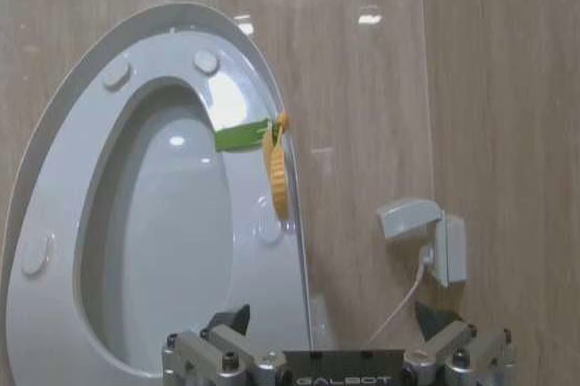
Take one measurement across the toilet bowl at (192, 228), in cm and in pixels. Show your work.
Physical span ≈ 37.5 cm
Opposite edges: (5, 245), (298, 219)
Apparent span = √((298 − 5)² + (245 − 219)²) = 294 px
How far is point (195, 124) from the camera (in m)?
0.507
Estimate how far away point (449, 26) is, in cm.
64.3
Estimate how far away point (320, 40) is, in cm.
74.4
